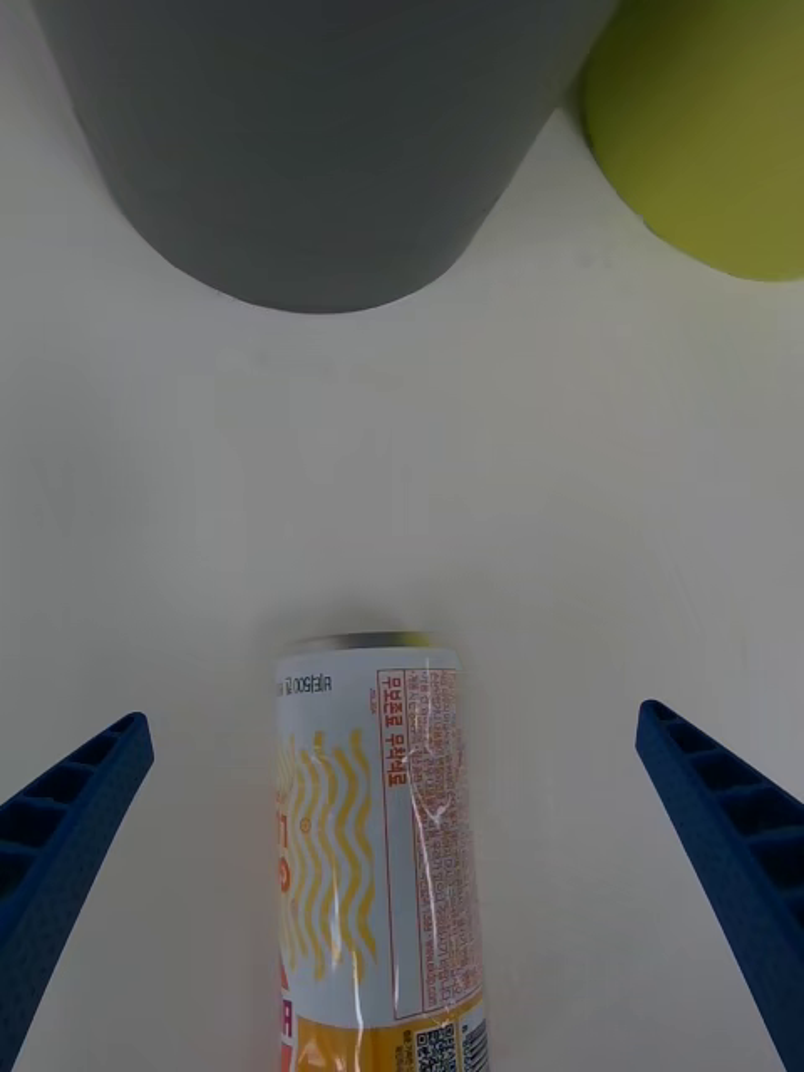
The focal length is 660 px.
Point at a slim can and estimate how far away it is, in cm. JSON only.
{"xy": [372, 855], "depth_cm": 15.3}
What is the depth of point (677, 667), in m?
0.236
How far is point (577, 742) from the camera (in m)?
0.221
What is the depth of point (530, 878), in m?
0.205
